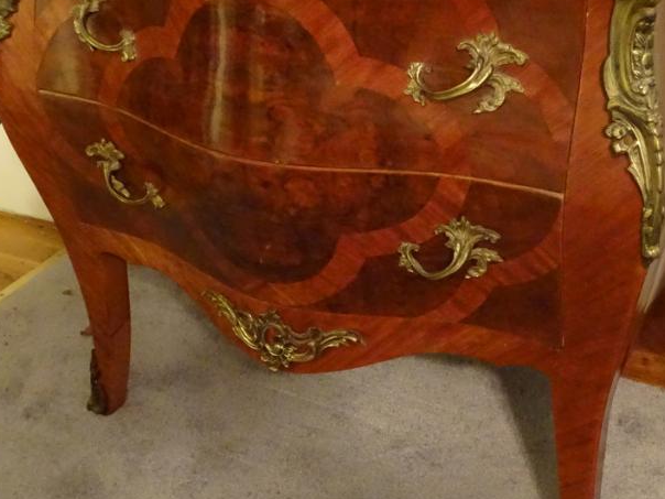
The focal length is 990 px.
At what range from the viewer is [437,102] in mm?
1005

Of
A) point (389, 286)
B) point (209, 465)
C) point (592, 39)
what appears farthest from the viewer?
point (209, 465)

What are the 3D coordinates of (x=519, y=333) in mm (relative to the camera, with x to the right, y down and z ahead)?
(215, 96, 1128)

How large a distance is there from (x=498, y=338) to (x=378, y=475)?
44 centimetres

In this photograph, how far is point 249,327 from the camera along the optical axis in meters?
1.26

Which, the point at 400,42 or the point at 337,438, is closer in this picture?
the point at 400,42

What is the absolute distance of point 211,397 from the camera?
168 centimetres

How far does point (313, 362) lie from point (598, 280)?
1.31 ft

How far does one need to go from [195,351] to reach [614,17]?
1.11m

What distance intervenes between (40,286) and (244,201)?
104 centimetres

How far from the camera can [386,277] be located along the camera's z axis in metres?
1.14

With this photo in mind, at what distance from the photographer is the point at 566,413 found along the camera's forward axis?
46.2 inches

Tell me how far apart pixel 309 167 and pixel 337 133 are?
51 mm

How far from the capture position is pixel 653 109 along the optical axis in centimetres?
91

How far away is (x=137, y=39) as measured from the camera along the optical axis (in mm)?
1158

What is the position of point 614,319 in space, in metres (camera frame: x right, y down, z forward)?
(0.30, 0.08, 1.04)

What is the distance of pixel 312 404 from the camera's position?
1639 mm

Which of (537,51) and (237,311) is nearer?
(537,51)

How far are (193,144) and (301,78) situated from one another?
0.54 ft

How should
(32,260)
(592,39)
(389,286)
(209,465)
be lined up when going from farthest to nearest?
(32,260)
(209,465)
(389,286)
(592,39)

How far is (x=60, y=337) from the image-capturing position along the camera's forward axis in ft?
6.13

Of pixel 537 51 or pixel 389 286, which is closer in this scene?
pixel 537 51

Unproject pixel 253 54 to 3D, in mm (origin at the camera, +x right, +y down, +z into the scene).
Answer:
(-83, -206, 1053)
